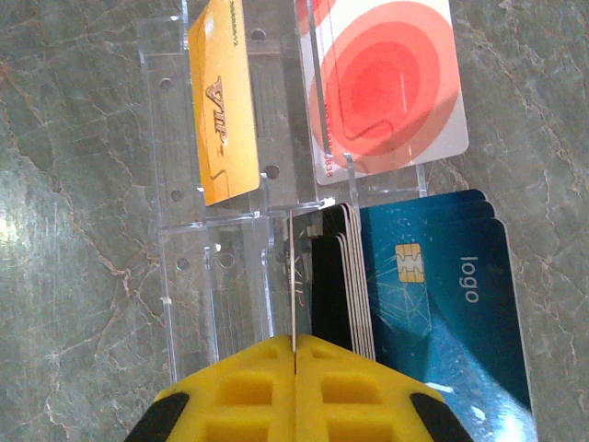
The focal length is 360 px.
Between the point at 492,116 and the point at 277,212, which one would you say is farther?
the point at 492,116

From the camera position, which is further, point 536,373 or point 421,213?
point 536,373

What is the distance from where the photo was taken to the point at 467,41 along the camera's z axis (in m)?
0.223

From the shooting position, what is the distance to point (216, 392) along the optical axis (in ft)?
0.216

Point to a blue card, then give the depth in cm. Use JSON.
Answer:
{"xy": [437, 304], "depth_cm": 9.7}

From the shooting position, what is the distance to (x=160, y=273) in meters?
0.191

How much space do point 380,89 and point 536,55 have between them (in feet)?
0.594

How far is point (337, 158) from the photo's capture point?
127 mm

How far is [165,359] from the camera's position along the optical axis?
7.41 inches

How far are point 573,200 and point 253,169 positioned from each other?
0.213 metres

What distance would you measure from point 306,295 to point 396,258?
0.033 meters

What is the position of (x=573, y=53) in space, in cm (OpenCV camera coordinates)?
(18.0, -10.7, 23.3)

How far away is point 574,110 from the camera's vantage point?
0.230 m

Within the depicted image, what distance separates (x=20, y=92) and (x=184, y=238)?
0.115m

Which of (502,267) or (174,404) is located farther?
(502,267)

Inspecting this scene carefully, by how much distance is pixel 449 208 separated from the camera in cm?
9.4

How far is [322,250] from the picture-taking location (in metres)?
0.113

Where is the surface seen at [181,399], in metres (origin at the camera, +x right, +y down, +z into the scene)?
(-0.020, 0.032, 0.062)
